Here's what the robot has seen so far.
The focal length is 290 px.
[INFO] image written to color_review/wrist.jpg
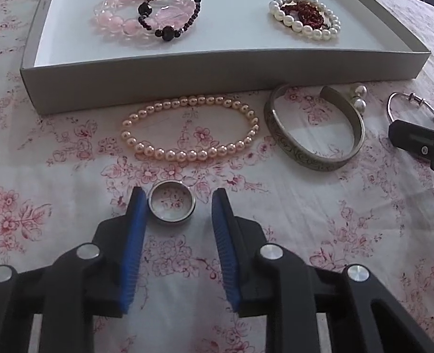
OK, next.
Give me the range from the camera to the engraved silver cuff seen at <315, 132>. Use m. 0.170 m
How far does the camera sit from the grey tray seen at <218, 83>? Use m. 0.160 m
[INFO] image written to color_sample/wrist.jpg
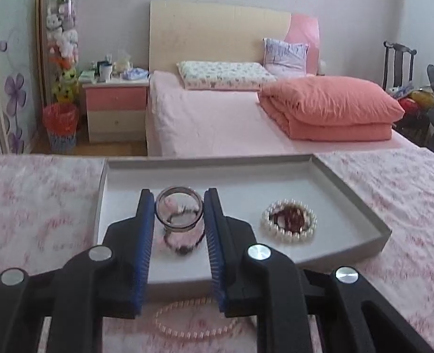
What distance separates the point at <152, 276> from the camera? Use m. 0.271 m
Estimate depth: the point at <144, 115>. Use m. 1.983 m
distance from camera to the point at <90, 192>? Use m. 0.369 m
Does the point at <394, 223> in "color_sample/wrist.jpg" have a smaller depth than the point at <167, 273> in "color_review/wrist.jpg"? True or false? false
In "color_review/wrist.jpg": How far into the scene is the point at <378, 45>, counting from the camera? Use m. 0.251 m
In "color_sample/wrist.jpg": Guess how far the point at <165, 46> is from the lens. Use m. 2.032 m
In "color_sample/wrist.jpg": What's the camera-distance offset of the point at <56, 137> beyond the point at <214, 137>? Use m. 0.493 m
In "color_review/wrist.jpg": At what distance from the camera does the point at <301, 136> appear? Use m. 0.166 m
